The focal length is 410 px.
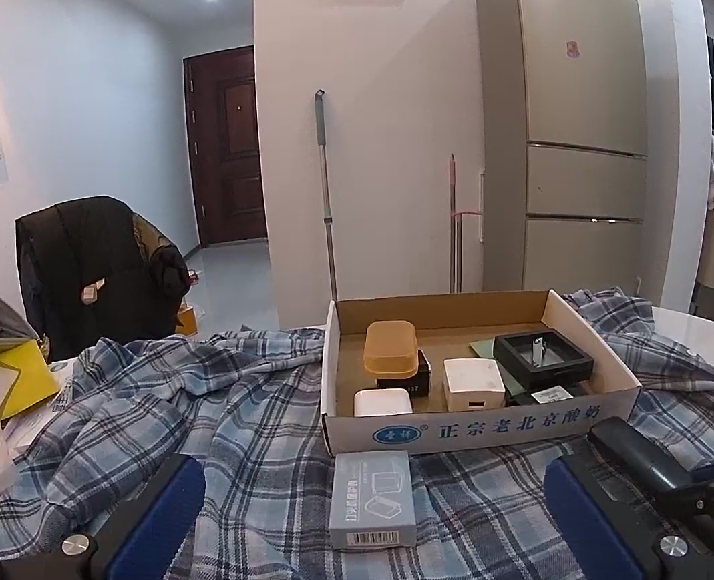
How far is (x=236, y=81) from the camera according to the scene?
3839mm

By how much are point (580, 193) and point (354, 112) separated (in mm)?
942

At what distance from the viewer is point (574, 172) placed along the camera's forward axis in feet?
4.026

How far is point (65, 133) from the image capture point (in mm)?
1866

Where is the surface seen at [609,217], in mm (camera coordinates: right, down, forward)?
(912, -292, 1282)

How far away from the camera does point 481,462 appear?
0.824ft

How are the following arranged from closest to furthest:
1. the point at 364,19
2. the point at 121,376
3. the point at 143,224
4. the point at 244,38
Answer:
the point at 121,376 < the point at 143,224 < the point at 364,19 < the point at 244,38

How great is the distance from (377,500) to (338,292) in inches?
64.54

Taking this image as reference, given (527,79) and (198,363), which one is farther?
(527,79)

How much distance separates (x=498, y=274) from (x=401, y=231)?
1.488 ft

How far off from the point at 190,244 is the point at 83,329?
3.082 metres

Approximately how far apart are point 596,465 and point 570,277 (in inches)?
51.14

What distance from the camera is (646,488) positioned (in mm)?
185

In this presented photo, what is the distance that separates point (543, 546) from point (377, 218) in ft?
5.352

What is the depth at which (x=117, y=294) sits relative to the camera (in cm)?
124.6

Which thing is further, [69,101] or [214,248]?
[214,248]

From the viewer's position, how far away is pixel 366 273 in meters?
1.817

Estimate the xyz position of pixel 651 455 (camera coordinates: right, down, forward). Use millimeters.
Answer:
(191, 102, 199)

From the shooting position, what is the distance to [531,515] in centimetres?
20.1

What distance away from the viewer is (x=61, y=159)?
72.74 inches

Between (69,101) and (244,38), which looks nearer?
(69,101)

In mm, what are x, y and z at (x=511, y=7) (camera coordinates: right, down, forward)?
(510, -999, 1100)

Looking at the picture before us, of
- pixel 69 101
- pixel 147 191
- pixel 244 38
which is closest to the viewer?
pixel 69 101
